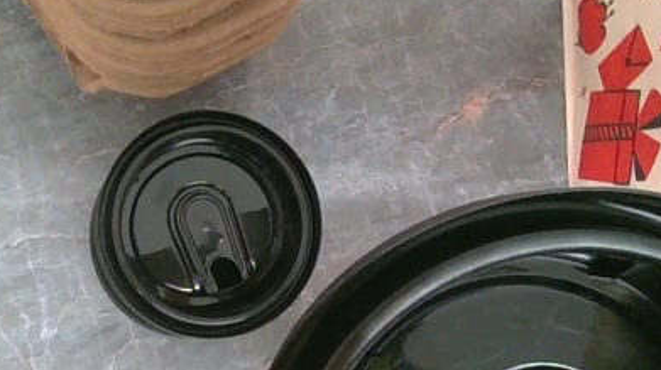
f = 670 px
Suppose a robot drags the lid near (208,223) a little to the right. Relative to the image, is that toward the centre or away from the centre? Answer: Toward the centre
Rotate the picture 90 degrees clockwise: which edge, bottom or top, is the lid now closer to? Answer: Top
